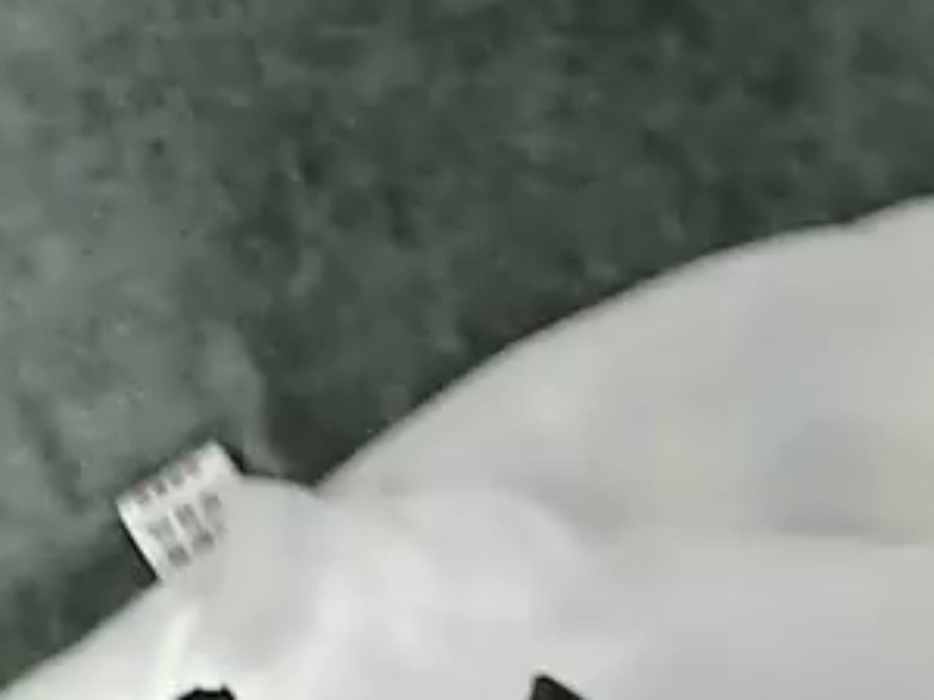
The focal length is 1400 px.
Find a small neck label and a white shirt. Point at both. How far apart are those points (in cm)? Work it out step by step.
Small neck label: at (179, 514), depth: about 15.9 cm
White shirt: at (829, 567), depth: about 16.2 cm
Difference across the image: about 7.5 cm
Depth difference = 16.2 - 15.9 = 0.3 cm
Distance = sqrt(difference across the image^2 + depth difference^2) = sqrt(7.5^2 + 0.3^2) = 7.5 cm
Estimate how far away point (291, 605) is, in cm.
16.3
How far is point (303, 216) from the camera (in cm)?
14.8
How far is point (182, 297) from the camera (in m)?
0.15
